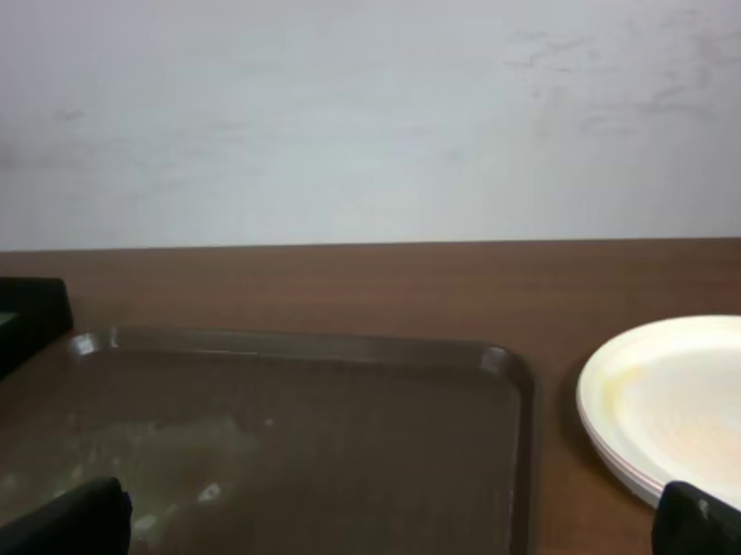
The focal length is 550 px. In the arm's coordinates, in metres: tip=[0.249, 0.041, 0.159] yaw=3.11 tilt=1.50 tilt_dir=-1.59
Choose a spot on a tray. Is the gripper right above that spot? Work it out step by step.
Tray: pixel (319, 458)
Spot straight below the gripper: below the image
Error right in the image ≈ -0.064 m
Error up in the image ≈ 0.190 m
Image right, in the arm's axes = (cos(yaw), sin(yaw)) = (cos(3.11), sin(3.11)) = (-1.000, 0.032)
Image up, in the arm's axes = (-sin(yaw), cos(yaw)) = (-0.032, -1.000)
Move = error right * image right + error up * image up = -0.064 * (-1.000, 0.032) + 0.190 * (-0.032, -1.000) = (0.058, -0.192) m
Target = tip + move = (0.249, 0.041) + (0.058, -0.192) = (0.307, -0.151) m
Distance to move = sqrt(0.058^2 + (-0.192)^2) = 0.201 m
Lined up (within 0.02 m)? 0.201 >= 0.02, so no
